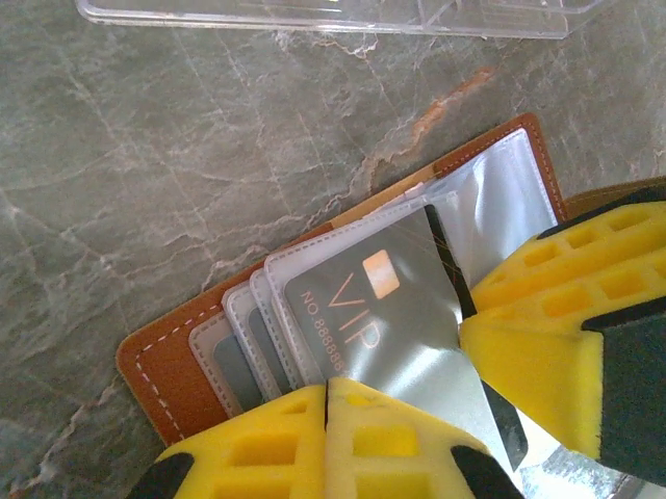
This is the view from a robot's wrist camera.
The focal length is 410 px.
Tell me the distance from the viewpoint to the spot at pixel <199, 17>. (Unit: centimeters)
Approximately 9.4 cm.
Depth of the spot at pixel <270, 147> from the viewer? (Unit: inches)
Approximately 4.0 in.
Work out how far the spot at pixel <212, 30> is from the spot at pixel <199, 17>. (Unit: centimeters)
Approximately 0.4 cm.
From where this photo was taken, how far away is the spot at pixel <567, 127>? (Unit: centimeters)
Approximately 18.4 cm.
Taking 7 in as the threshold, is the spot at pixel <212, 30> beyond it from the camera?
Nope.
